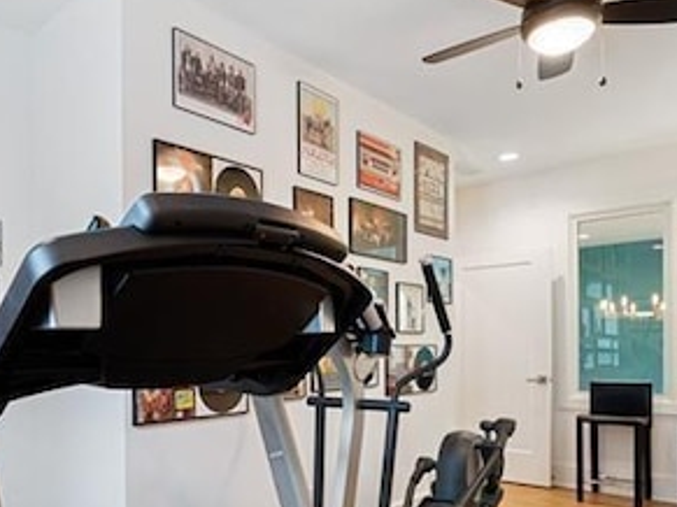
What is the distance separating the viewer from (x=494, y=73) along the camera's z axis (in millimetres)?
3868

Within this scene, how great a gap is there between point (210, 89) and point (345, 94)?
1.17 m

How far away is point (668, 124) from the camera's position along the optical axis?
488 centimetres

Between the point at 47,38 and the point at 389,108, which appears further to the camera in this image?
the point at 389,108

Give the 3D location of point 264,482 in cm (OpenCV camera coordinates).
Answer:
(-40, 120, 283)

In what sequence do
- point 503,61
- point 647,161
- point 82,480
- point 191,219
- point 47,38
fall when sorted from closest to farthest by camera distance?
point 191,219 → point 82,480 → point 47,38 → point 503,61 → point 647,161

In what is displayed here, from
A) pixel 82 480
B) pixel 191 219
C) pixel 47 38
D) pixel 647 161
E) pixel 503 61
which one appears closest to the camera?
pixel 191 219

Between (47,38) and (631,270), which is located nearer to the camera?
(47,38)

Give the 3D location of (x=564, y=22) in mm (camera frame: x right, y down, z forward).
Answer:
(862, -891, 2704)

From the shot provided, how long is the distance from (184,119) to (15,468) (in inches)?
74.5

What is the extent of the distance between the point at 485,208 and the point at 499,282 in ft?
2.57

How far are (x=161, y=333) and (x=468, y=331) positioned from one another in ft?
17.0

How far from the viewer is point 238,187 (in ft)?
9.60

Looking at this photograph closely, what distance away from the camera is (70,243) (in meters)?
0.73

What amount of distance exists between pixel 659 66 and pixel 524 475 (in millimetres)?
3299

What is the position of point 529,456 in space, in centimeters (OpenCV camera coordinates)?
(164, 185, 524)

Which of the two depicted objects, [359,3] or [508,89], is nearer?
[359,3]

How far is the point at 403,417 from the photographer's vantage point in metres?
4.04

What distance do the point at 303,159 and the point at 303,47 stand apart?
1.90ft

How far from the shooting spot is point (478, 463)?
319cm

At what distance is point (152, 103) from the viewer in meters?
2.57

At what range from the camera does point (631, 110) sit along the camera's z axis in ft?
15.0

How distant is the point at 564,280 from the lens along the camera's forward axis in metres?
5.58
